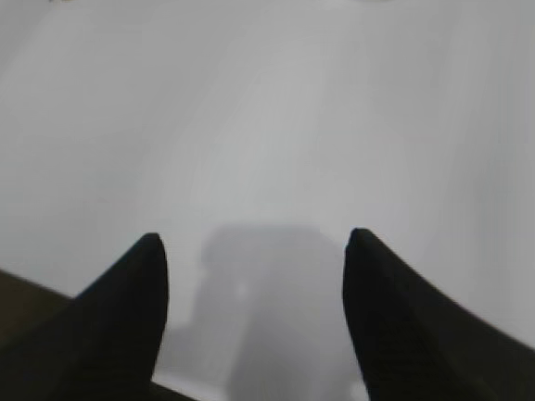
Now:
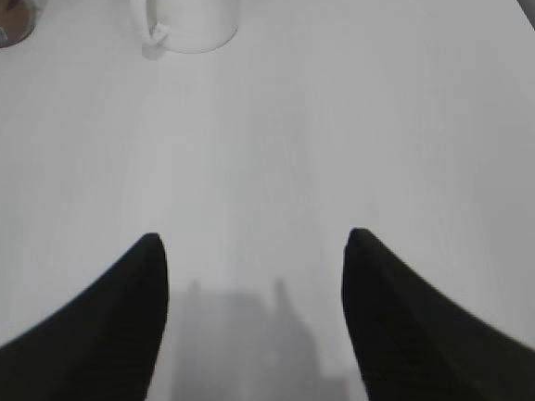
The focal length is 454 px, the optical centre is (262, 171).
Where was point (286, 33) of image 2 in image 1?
[466, 4]
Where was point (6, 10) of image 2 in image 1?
out of view
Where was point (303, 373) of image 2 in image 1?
hidden
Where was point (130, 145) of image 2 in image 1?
[268, 83]
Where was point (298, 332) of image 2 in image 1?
hidden
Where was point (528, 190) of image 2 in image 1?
out of view
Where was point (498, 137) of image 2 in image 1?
out of view
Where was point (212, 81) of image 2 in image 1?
[369, 37]
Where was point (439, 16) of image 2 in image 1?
out of view
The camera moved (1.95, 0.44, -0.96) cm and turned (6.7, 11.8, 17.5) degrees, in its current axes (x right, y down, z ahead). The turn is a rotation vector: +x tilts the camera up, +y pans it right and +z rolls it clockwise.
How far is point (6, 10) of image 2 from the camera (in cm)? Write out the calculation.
Match in image 1: out of view, so can't triangulate
Depth by eye ≈ 35.0 cm
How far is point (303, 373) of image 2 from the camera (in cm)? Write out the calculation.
Match in image 1: hidden, so can't triangulate
Depth by eye ≈ 22.8 cm
